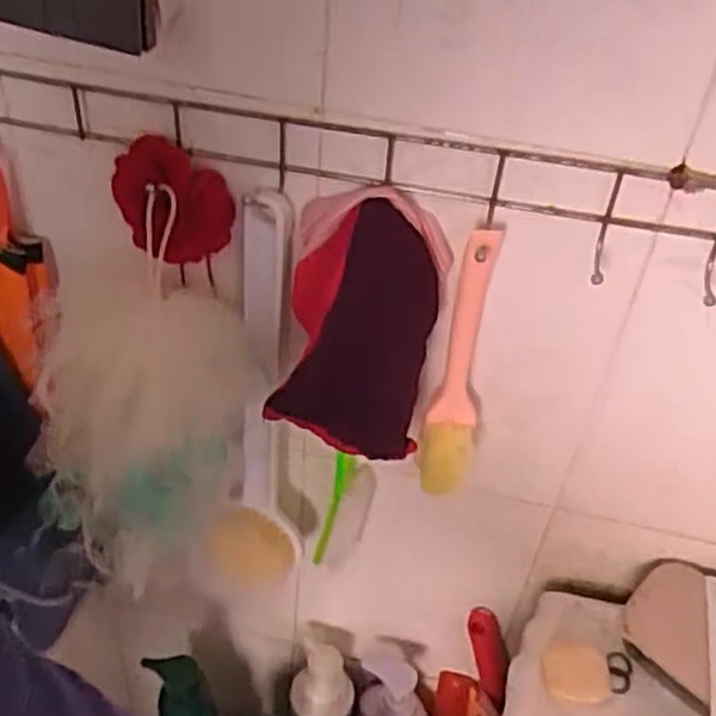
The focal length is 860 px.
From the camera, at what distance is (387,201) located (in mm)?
480

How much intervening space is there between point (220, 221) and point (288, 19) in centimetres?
13.8

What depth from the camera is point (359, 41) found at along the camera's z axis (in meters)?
0.450

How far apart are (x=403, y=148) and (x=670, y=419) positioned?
0.848 feet

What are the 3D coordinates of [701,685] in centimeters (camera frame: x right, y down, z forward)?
(23.7, 22.6, 60.2)

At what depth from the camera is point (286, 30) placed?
0.430 m

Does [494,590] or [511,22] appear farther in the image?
[494,590]

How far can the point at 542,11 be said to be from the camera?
400 mm

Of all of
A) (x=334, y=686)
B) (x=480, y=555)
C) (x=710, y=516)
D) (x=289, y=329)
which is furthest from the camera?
(x=334, y=686)

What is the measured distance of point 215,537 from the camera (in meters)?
0.672

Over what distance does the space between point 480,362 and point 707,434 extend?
0.520ft

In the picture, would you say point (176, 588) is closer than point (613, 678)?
No

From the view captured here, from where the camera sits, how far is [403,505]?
67.6 centimetres

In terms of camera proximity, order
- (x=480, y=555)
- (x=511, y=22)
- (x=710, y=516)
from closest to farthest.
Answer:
(x=511, y=22), (x=710, y=516), (x=480, y=555)

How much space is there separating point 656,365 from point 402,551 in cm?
27.1

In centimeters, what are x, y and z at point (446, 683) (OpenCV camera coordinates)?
(8.5, 31.0, 83.2)

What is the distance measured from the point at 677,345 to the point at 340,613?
1.395 ft

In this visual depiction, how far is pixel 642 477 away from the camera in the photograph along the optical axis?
60.7cm

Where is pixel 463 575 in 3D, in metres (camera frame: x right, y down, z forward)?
(0.086, 0.177, 0.708)

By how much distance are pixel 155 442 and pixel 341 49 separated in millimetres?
258

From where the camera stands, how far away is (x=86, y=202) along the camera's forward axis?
56.1 centimetres

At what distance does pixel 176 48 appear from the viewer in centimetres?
45.6

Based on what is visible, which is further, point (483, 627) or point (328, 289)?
point (483, 627)
